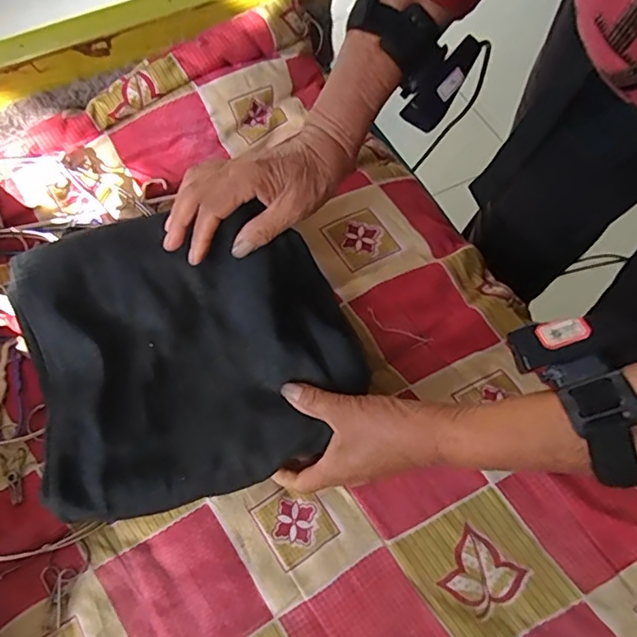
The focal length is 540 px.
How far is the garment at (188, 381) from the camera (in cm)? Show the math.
Opposite edges: (40, 387), (355, 331)
True span ~ 25.7 cm
Span in pixels = sqrt((355 - 40)**2 + (387 - 331)**2) = 320 px
Depth = focal length * true span / span in pixels = 540 * 25.7 / 320 = 43.4 cm
